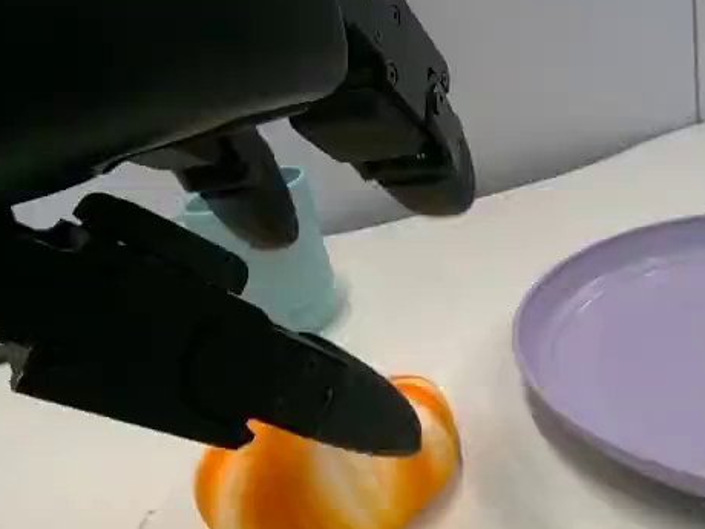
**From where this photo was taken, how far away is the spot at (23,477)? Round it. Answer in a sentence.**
From where the picture was taken, the spot at (23,477) is about 33 cm away.

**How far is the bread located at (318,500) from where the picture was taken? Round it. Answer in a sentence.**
The bread located at (318,500) appears at a camera distance of 22 cm.

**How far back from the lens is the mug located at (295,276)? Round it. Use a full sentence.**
The distance between the camera and the mug located at (295,276) comes out to 37 cm.

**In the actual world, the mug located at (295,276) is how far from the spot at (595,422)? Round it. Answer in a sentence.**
A string stretched from the mug located at (295,276) to the spot at (595,422) would measure 19 cm.

